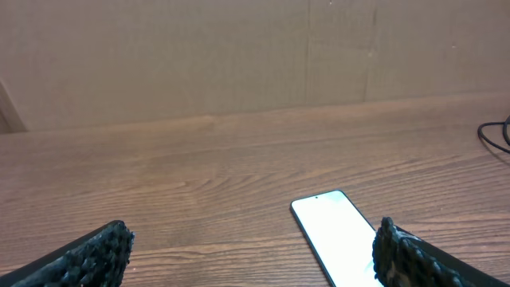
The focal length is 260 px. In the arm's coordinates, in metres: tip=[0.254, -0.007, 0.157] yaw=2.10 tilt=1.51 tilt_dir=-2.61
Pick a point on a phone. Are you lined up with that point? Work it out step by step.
Phone: pixel (339, 232)
Going straight down, the gripper lands: below the picture
Error right in the picture ≈ 0.087 m
Error up in the picture ≈ 0.139 m
Picture right, in the arm's axes = (cos(yaw), sin(yaw)) = (cos(2.10), sin(2.10)) = (-0.505, 0.863)
Picture up, in the arm's axes = (-sin(yaw), cos(yaw)) = (-0.863, -0.505)
Move = error right · picture right + error up · picture up = 0.087 · (-0.505, 0.863) + 0.139 · (-0.863, -0.505) = (-0.164, 0.005) m
Goal = tip + move = (0.254, -0.007) + (-0.164, 0.005) = (0.090, -0.002) m
Length of the move = √((-0.164)² + 0.005²) = 0.164 m
Lined up (within 0.02 m)? 0.164 ≥ 0.02, so no
